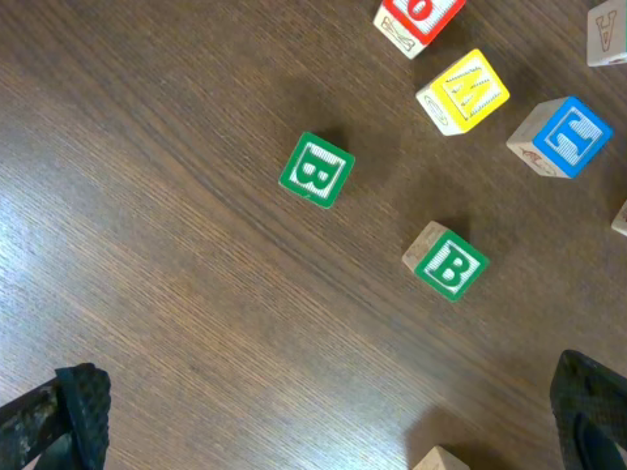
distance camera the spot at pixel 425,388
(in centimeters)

27.1 cm

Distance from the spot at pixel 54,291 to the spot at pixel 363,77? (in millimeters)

226 mm

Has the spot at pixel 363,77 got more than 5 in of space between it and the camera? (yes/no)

Yes

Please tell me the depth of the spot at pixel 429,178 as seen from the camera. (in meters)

0.247 m

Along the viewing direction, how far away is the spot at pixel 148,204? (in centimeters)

25.1 cm

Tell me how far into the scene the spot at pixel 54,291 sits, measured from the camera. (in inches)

10.3 in

